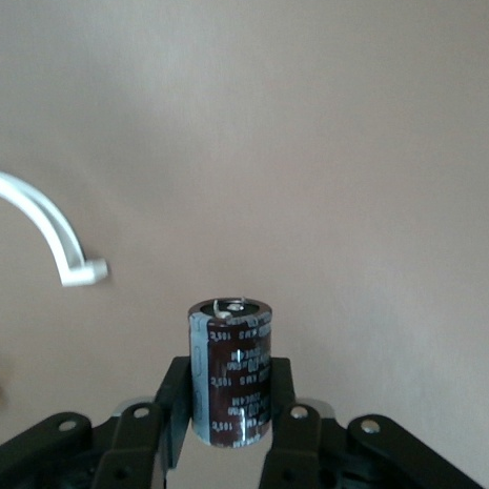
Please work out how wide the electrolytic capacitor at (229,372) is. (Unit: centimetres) approx. 2.7 centimetres
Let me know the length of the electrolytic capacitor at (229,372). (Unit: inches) approx. 2.0 inches
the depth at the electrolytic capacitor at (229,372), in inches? approx. 5.4 inches
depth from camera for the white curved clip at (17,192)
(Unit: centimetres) approx. 28.7 centimetres
